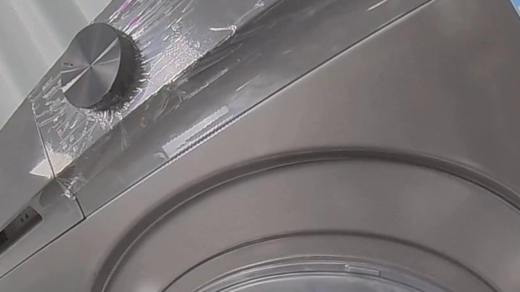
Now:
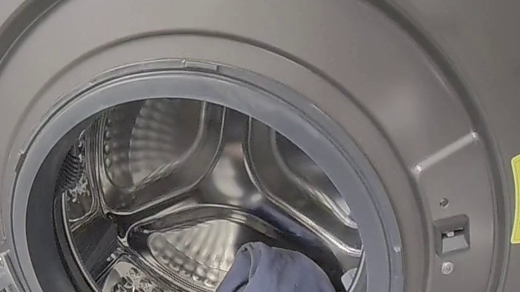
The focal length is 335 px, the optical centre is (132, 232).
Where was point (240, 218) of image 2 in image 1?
out of view
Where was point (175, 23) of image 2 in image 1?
[325, 223]
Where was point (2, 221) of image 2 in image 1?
out of view
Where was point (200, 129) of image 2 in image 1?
hidden
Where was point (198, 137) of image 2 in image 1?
hidden
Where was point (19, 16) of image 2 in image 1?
[158, 206]
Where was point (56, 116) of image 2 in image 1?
out of view
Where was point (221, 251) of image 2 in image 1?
out of view
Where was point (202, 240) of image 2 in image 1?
out of view
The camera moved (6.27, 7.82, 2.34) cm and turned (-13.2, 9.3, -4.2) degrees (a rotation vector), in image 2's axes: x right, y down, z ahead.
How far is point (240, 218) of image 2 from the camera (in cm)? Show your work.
In image 1: out of view, so can't triangulate
Depth by eye ≈ 50.1 cm
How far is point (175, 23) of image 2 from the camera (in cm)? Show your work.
In image 1: (325, 223)
Lens distortion: too large to triangulate
Depth by eye ≈ 17.4 cm
